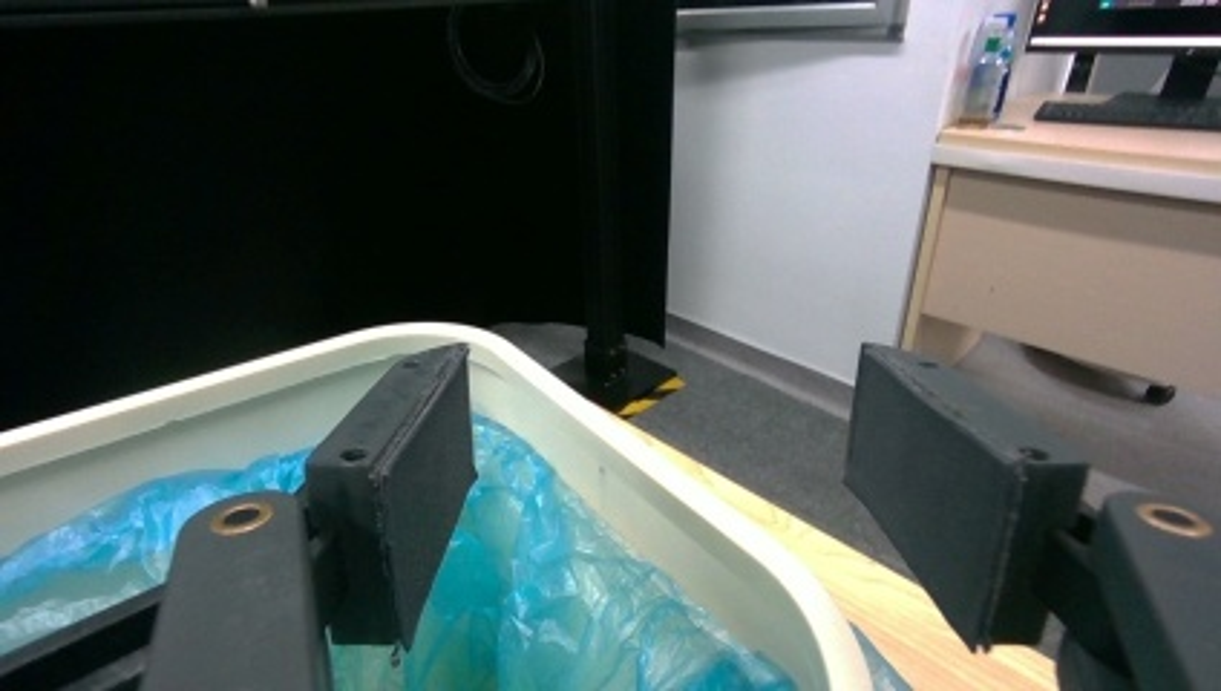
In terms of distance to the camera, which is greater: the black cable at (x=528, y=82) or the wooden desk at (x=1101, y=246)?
The black cable
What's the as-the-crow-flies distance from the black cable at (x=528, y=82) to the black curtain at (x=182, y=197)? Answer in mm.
786 millimeters
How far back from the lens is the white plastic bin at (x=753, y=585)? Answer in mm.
112 millimeters
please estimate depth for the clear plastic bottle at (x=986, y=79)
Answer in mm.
1229 millimeters
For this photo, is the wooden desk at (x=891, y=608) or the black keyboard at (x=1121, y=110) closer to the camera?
The wooden desk
